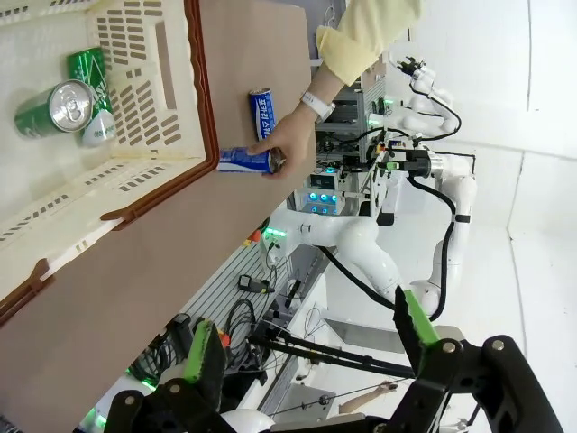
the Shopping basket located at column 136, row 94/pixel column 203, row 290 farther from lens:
Pixel column 203, row 290.
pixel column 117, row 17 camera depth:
31.5 centimetres.
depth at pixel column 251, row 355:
114.9 centimetres.
